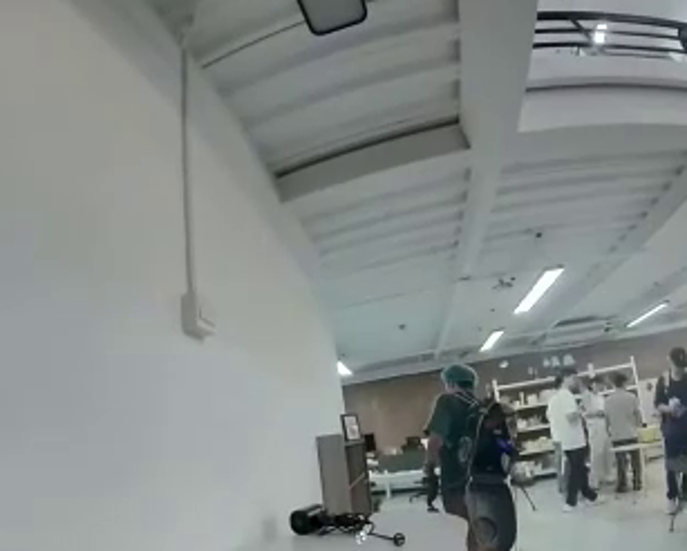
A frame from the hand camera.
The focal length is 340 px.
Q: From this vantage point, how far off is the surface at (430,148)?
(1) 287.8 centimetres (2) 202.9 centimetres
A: (2)
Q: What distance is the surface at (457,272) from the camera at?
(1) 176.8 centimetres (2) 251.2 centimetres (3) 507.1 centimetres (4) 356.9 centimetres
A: (4)
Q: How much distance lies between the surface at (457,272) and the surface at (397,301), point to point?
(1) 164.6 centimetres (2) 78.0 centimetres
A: (2)
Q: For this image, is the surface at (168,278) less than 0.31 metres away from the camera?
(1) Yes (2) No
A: (2)
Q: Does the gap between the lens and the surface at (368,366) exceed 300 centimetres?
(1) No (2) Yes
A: (2)
